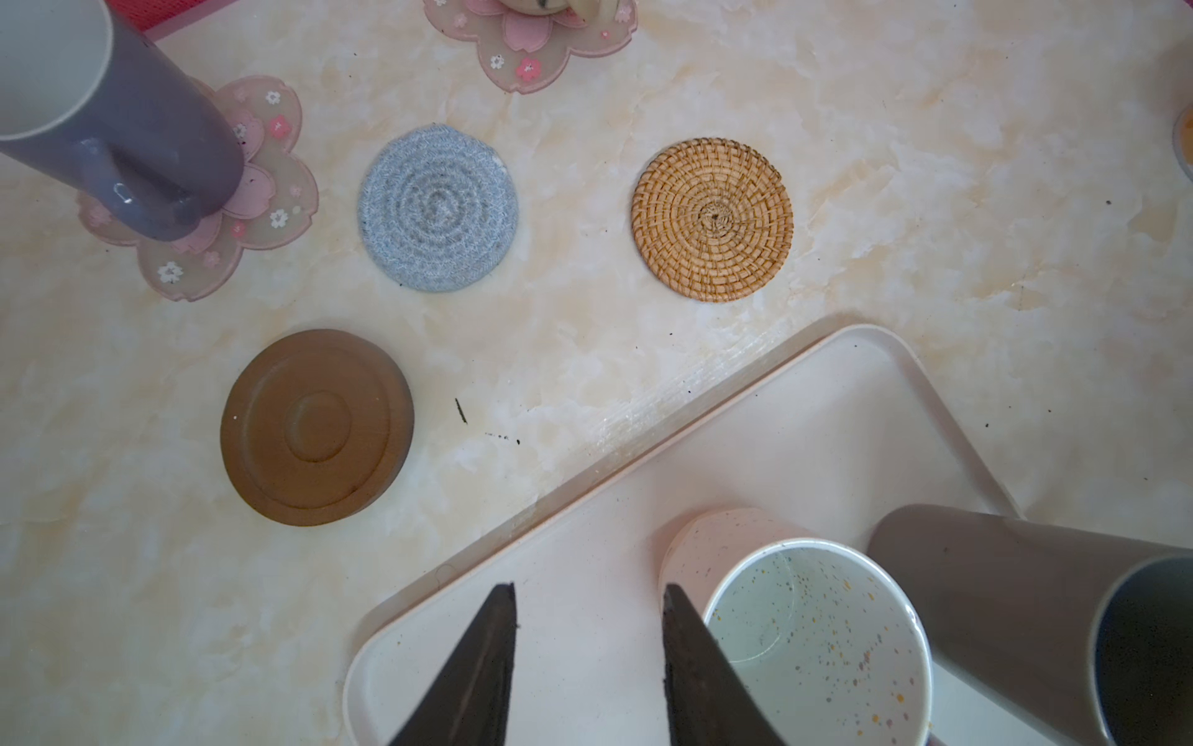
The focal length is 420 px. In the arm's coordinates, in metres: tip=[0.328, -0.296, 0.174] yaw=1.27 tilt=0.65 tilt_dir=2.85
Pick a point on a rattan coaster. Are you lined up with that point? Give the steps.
Rattan coaster: pixel (710, 216)
Spot straight below the gripper: (584, 507)
Gap right in the image ~ 0.084 m
Gap up in the image ~ 0.174 m
Image right, in the arm's axes = (cos(yaw), sin(yaw)) = (cos(1.27), sin(1.27)) = (0.296, 0.955)
Image up, in the arm's axes = (-sin(yaw), cos(yaw)) = (-0.955, 0.296)
Move = gap right * image right + gap up * image up = 0.084 * (0.296, 0.955) + 0.174 * (-0.955, 0.296) = (-0.141, 0.132) m
Goal = tip + move = (0.328, -0.296) + (-0.141, 0.132) = (0.187, -0.164) m
Length of the move = sqrt((-0.141)**2 + 0.132**2) = 0.193 m
Lined up (within 0.02 m)? 0.193 >= 0.02, so no
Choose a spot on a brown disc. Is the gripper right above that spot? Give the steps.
Brown disc: pixel (317, 428)
Spot straight below the gripper: (584, 507)
Gap right in the image ~ -0.161 m
Gap up in the image ~ 0.043 m
Image right, in the arm's axes = (cos(yaw), sin(yaw)) = (cos(1.27), sin(1.27)) = (0.296, 0.955)
Image up, in the arm's axes = (-sin(yaw), cos(yaw)) = (-0.955, 0.296)
Move = gap right * image right + gap up * image up = -0.161 * (0.296, 0.955) + 0.043 * (-0.955, 0.296) = (-0.089, -0.141) m
Goal = tip + move = (0.328, -0.296) + (-0.089, -0.141) = (0.239, -0.437) m
Length of the move = sqrt((-0.089)**2 + (-0.141)**2) = 0.167 m
Lined up (within 0.02 m)? 0.167 >= 0.02, so no
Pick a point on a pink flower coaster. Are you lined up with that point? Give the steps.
Pink flower coaster: pixel (263, 219)
Spot straight below the gripper: (584, 507)
Gap right in the image ~ -0.214 m
Gap up in the image ~ 0.172 m
Image right, in the arm's axes = (cos(yaw), sin(yaw)) = (cos(1.27), sin(1.27)) = (0.296, 0.955)
Image up, in the arm's axes = (-sin(yaw), cos(yaw)) = (-0.955, 0.296)
Move = gap right * image right + gap up * image up = -0.214 * (0.296, 0.955) + 0.172 * (-0.955, 0.296) = (-0.228, -0.153) m
Goal = tip + move = (0.328, -0.296) + (-0.228, -0.153) = (0.100, -0.449) m
Length of the move = sqrt((-0.228)**2 + (-0.153)**2) = 0.275 m
Lined up (within 0.02 m)? 0.275 >= 0.02, so no
